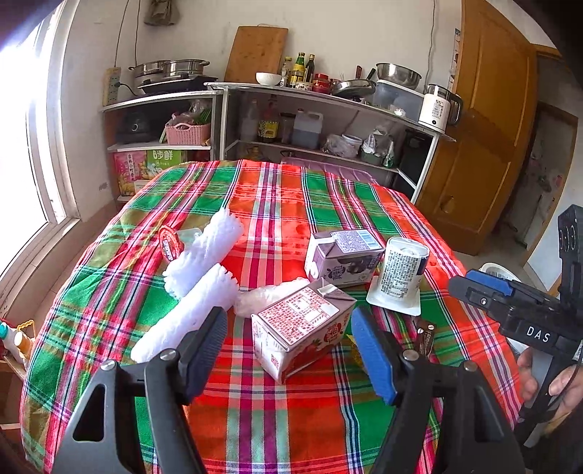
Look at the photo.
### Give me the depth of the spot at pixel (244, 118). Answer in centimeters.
105.9cm

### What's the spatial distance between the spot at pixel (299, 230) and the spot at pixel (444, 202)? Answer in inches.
51.4in

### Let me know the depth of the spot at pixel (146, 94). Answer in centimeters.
74.0cm

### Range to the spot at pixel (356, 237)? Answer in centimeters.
22.1cm

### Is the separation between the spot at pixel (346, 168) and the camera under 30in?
No

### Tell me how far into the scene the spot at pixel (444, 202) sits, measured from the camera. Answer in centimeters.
114.1cm

